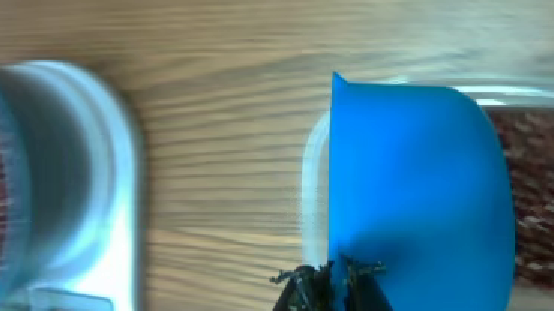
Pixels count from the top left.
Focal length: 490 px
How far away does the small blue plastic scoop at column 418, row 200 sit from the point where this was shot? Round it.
Around 0.10 meters.
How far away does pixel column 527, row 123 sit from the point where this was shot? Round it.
Around 0.23 meters.
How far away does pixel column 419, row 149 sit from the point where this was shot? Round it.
Around 0.10 meters.
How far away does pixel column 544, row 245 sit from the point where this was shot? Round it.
Around 0.23 meters.
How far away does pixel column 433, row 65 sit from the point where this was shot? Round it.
Around 0.28 meters.
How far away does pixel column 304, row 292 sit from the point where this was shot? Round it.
Around 0.08 meters.
